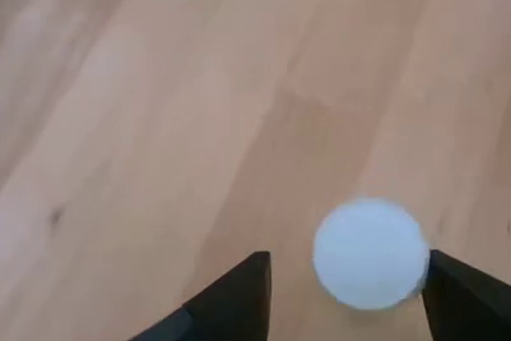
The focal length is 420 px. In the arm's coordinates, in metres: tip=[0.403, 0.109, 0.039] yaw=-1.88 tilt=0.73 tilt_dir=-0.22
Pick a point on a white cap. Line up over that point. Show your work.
White cap: pixel (370, 253)
Spot straight below the gripper: (353, 273)
Error right in the image ≈ 0.003 m
Error up in the image ≈ 0.000 m
Image right, in the arm's axes = (cos(yaw), sin(yaw)) = (cos(-1.88), sin(-1.88)) = (-0.304, -0.953)
Image up, in the arm's axes = (-sin(yaw), cos(yaw)) = (0.953, -0.304)
Move = error right * image right + error up * image up = 0.003 * (-0.304, -0.953) + 0.000 * (0.953, -0.304) = (-0.001, -0.003) m
Target = tip + move = (0.403, 0.109) + (-0.001, -0.003) = (0.402, 0.106) m
Length of the move = sqrt((-0.001)^2 + (-0.003)^2) = 0.003 m
Lined up to begin with (within 0.02 m)? 0.003 < 0.02, so yes
